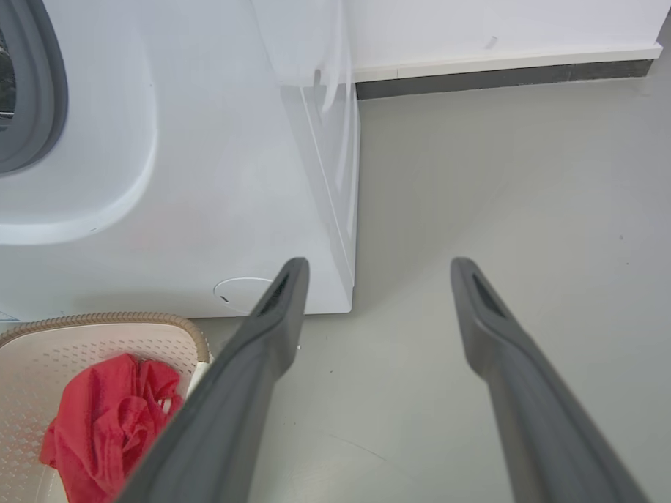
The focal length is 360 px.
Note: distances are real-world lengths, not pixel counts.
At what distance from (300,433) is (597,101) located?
87.8cm

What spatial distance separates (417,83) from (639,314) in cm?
66.4

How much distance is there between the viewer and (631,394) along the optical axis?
0.41 meters

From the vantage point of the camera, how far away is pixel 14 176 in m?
0.36

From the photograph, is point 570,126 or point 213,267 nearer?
point 213,267

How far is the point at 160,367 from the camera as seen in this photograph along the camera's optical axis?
1.658ft

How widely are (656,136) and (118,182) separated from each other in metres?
0.90

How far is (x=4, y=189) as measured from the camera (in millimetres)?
375

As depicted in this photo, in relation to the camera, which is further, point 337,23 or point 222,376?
point 337,23

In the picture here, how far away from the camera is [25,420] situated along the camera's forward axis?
48.4 cm

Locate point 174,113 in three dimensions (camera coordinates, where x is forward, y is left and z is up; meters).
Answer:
(0.262, 0.112, 0.097)

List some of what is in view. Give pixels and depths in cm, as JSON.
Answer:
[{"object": "basket", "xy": [3, 427], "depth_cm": 46.0}, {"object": "washing machine", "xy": [201, 171], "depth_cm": 30.7}, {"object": "dark baseboard", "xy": [494, 77], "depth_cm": 79.1}]

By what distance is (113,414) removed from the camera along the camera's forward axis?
43.2 cm

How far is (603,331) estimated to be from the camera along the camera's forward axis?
0.46 metres

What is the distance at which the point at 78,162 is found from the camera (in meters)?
0.34

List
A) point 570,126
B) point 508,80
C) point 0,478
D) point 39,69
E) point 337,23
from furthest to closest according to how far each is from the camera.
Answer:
point 508,80 → point 570,126 → point 337,23 → point 0,478 → point 39,69

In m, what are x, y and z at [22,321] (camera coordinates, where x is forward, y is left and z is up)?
(0.618, 0.504, -0.112)

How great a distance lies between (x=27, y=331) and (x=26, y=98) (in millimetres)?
308
